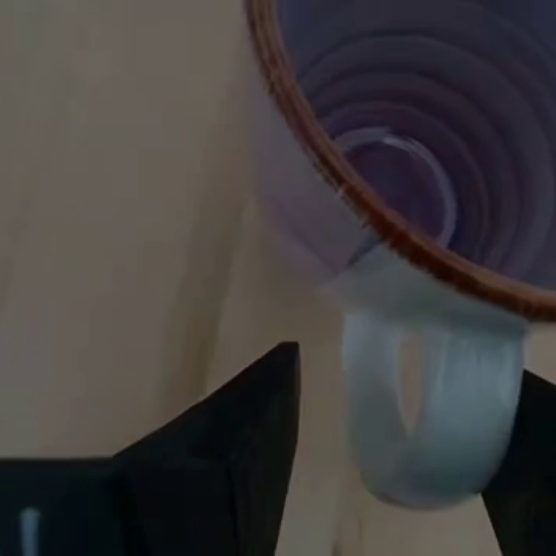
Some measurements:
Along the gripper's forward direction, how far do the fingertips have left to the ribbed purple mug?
0.016 m.

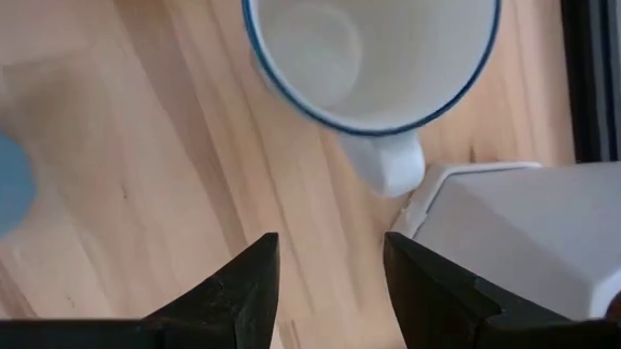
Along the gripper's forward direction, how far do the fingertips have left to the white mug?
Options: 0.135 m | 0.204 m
0.135 m

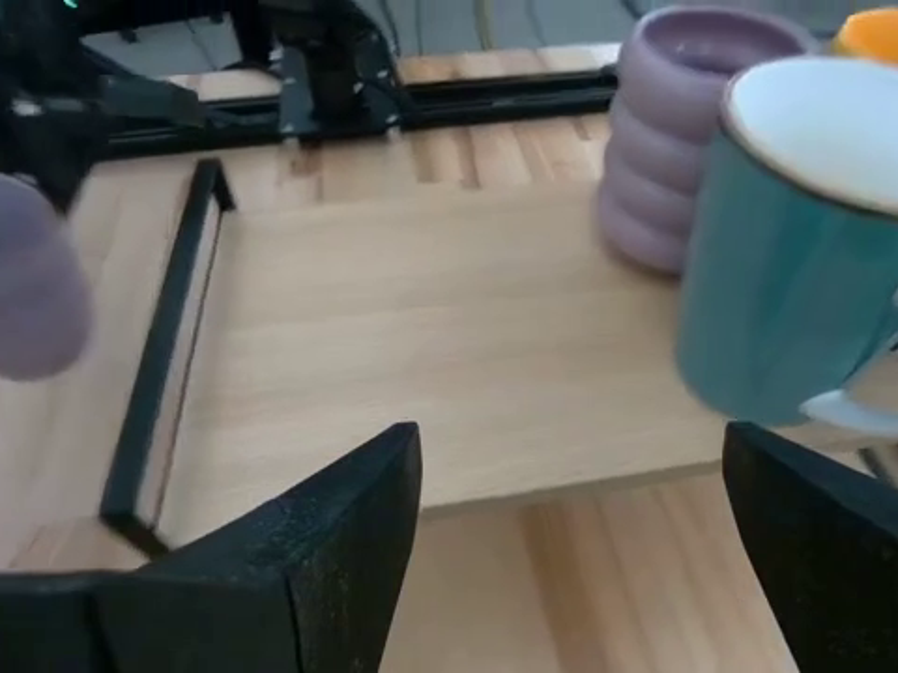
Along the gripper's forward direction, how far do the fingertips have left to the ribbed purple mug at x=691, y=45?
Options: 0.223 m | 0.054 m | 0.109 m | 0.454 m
0.223 m

